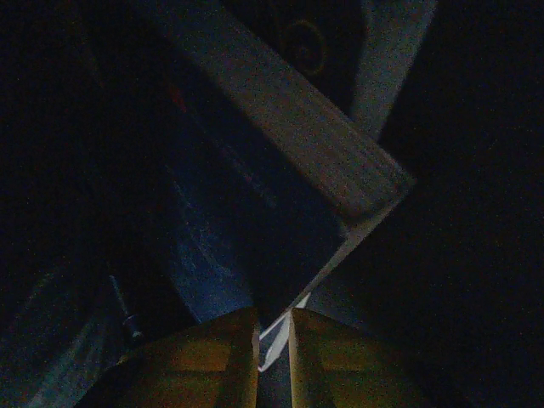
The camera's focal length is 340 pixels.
[INFO] the surface at 140,354 distance from viewpoint: 6.6 cm.
[INFO] measured distance the surface at 473,187 to the surface at 140,354: 7.5 cm.
[INFO] the surface at 473,187 distance from lens: 6.8 cm.
